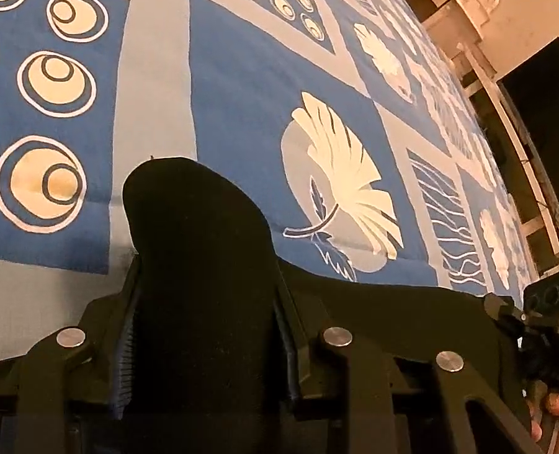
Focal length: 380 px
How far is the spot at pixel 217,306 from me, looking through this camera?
93 millimeters.
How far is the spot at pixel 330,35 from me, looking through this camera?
377 millimeters.
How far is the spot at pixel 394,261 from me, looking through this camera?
266 millimeters.
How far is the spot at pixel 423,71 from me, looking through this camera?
665 millimeters.
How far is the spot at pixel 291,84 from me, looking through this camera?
260 millimeters.
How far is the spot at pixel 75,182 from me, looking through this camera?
118 millimeters.
